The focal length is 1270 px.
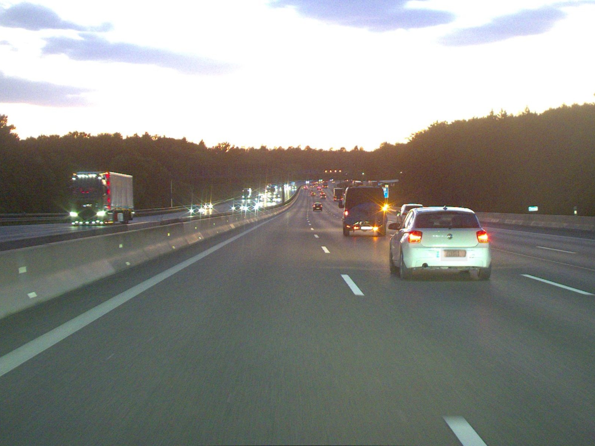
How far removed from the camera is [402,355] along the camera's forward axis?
41.3 feet

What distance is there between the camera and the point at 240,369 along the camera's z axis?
11567 millimetres

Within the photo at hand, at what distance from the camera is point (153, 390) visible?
10260mm

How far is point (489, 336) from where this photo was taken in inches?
570

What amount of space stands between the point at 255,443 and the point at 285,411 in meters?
1.22

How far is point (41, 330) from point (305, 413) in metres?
6.31

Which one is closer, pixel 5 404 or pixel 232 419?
pixel 232 419

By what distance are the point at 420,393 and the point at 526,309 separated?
8342 mm

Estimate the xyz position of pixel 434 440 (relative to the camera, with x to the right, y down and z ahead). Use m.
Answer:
(0.88, 1.39, 8.17)

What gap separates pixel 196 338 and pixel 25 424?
5.48 m

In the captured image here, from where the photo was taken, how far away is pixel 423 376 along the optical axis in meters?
11.0

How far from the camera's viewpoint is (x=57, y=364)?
11884 millimetres

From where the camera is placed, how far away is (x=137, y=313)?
16907mm

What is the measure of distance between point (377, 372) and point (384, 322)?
4756 millimetres

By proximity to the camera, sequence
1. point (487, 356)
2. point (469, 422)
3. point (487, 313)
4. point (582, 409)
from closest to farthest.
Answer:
1. point (469, 422)
2. point (582, 409)
3. point (487, 356)
4. point (487, 313)

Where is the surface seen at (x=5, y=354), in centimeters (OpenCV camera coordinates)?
(-288, 129, 1257)

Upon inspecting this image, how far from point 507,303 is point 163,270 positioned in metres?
10.7

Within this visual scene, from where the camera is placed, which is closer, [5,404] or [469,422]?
[469,422]

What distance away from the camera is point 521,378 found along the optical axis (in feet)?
36.5

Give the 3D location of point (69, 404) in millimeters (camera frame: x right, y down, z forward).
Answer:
(-1703, 1350, 9529)

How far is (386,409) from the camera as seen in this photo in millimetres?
9340

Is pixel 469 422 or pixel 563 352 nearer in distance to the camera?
pixel 469 422

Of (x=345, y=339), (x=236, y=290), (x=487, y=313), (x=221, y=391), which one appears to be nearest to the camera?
(x=221, y=391)
